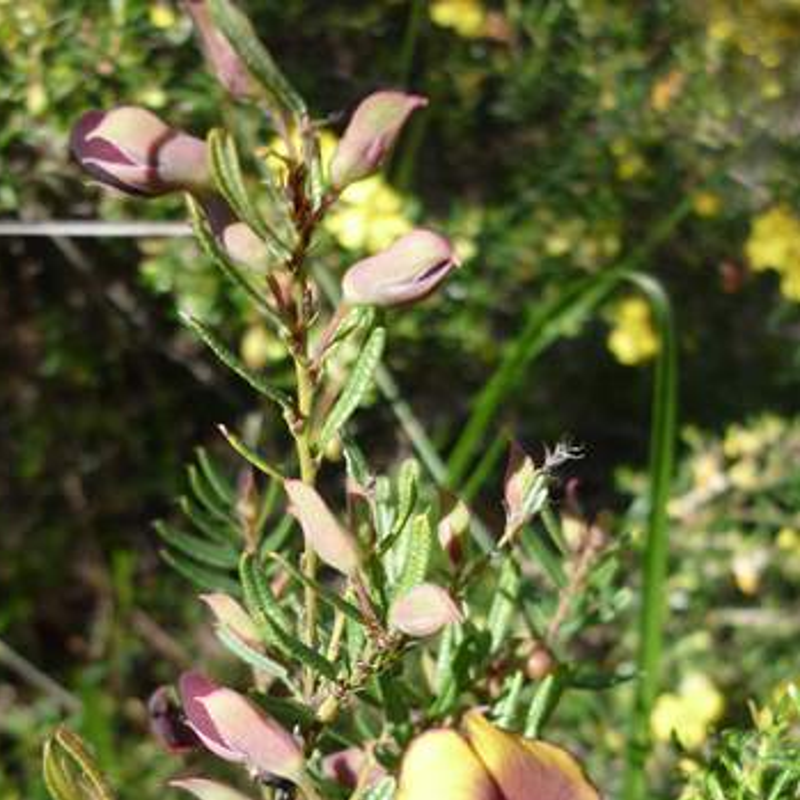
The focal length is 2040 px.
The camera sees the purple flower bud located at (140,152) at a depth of 17.5 cm.
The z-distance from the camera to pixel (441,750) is 15.6 cm.
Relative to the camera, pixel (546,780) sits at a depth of 16.2 cm.
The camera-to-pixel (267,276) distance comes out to 17.2 cm.
